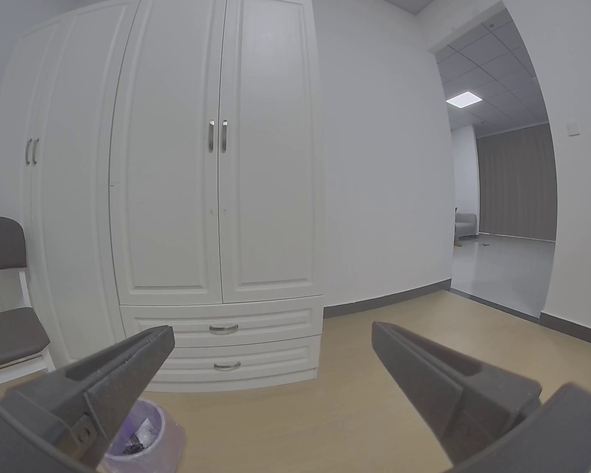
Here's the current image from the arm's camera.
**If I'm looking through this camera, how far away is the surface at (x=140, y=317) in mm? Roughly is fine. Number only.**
657

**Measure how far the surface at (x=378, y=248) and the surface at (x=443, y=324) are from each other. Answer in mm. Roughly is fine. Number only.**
739

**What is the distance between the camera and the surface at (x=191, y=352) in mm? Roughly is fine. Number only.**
734

